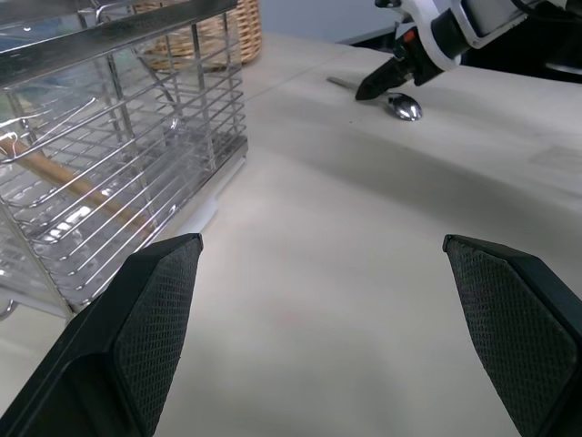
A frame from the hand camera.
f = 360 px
Q1. Which is closer to the camera if you compare pixel [379, 94] and pixel [253, 150]?
A1. Pixel [253, 150] is the nearer one.

Q2. Which is closer to the camera if you compare pixel [528, 299] and pixel [51, 195]?
A2. Pixel [528, 299] is the nearer one.

Q3. Which is closer to the camera if you compare pixel [148, 163] and pixel [553, 372]?
A3. Pixel [553, 372] is the nearer one.

Q4. Pixel [531, 402] — depth?
A4. Estimated at 6.6 centimeters.

Q5. Let me check the distance from pixel [553, 372] to pixel [253, 150].
A5. Approximately 32.2 centimeters.

Q6. Find the distance between pixel [528, 299] and pixel [531, 402].
A6. Just about 1.9 centimeters.

